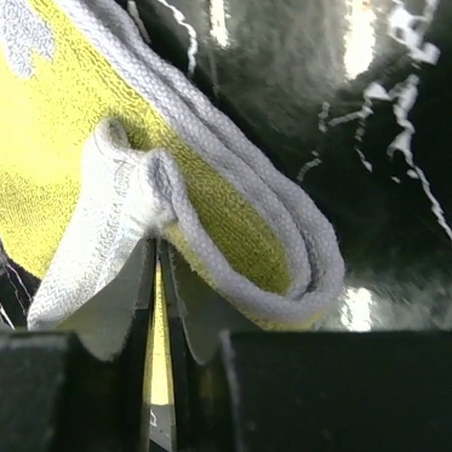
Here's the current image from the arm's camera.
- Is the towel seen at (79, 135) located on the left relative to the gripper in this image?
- yes
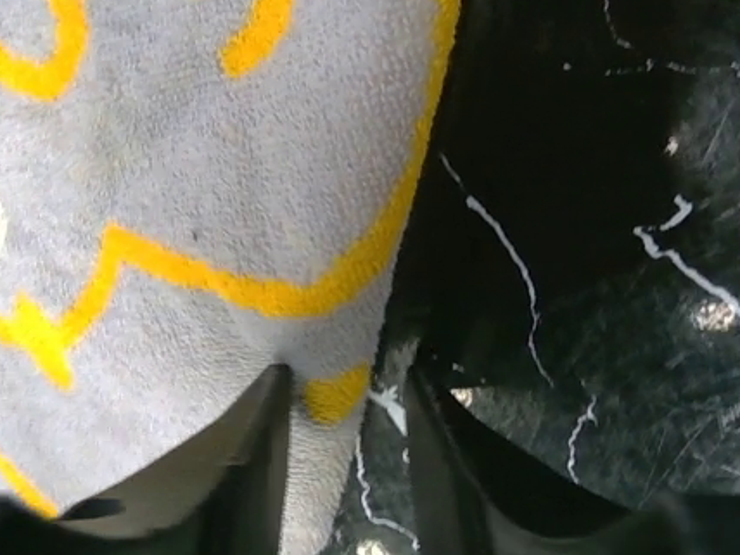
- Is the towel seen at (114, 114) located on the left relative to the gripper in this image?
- yes
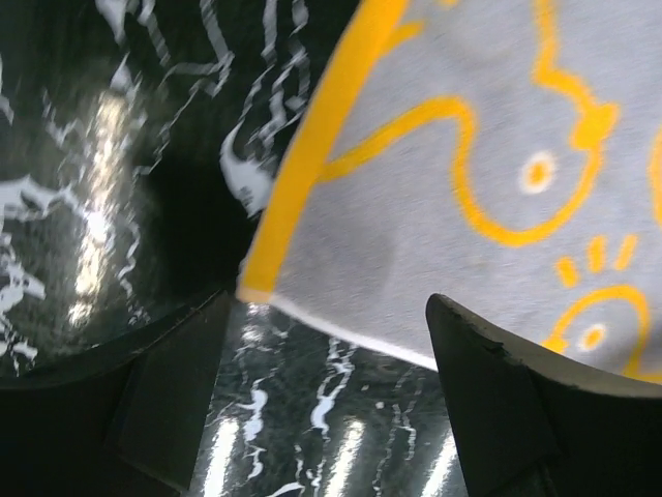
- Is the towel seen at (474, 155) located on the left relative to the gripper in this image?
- no
